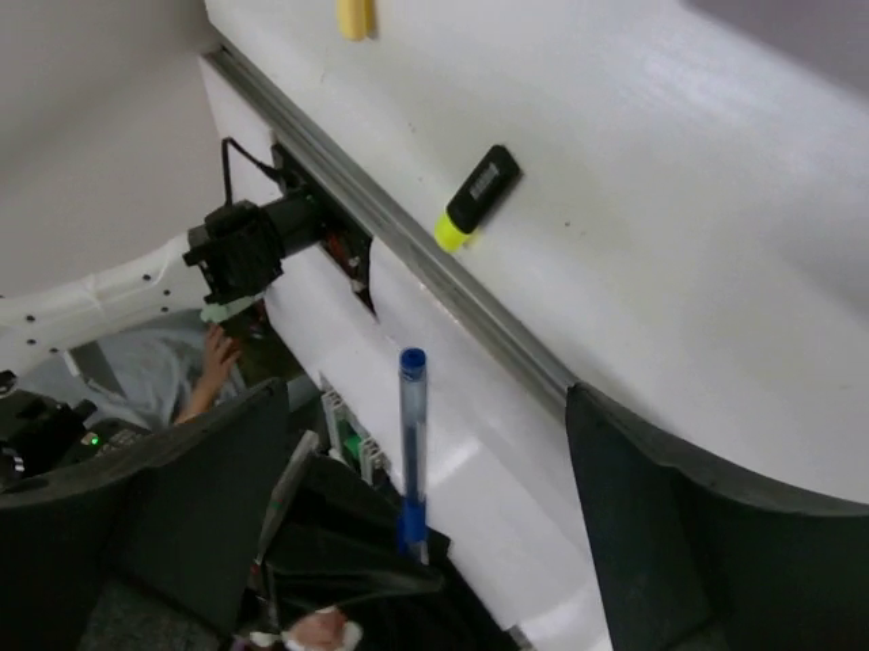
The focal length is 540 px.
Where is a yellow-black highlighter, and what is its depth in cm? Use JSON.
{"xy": [496, 175], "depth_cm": 32.9}
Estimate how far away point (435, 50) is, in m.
0.335
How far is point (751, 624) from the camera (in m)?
0.063
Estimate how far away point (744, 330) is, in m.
0.254
